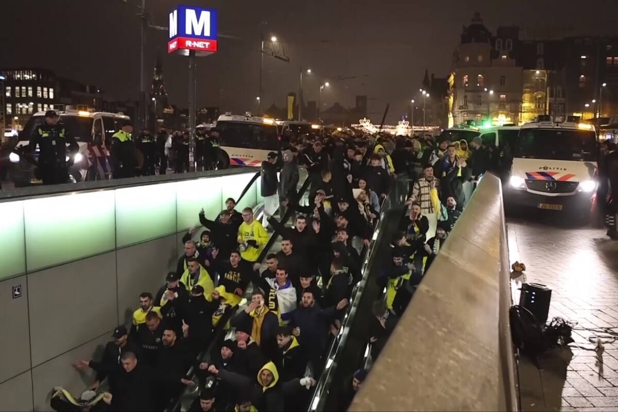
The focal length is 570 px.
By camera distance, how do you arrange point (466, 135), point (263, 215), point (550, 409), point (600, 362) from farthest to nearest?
point (466, 135) > point (263, 215) > point (600, 362) > point (550, 409)

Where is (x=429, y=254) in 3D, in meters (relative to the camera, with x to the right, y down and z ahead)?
(1.77, 0.71, 8.42)

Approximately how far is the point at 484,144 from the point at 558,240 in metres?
4.57

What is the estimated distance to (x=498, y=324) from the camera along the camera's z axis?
321 centimetres

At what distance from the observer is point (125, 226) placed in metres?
9.79

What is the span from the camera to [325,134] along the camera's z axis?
2511 centimetres

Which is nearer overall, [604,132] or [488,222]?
[488,222]

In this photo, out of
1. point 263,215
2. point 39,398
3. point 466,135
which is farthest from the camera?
point 466,135

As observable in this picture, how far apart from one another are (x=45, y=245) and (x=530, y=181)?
1315 cm

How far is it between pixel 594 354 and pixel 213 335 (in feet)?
16.3

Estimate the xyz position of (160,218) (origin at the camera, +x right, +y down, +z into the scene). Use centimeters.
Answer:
(-285, 24, 1097)

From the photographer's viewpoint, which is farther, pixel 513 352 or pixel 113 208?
pixel 113 208

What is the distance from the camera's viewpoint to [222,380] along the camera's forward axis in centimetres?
675

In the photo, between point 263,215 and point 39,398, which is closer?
point 39,398

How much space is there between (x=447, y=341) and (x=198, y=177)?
1032cm

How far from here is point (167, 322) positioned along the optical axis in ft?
27.3

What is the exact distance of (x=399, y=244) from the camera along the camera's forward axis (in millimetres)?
8117

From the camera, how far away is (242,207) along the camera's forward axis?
1436 cm

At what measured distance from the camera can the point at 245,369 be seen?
669 centimetres

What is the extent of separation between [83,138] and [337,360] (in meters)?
12.9

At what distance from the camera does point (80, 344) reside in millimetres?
8359

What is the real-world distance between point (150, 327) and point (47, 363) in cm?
145

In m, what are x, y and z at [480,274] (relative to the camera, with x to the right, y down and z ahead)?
(1.18, 0.47, 3.92)
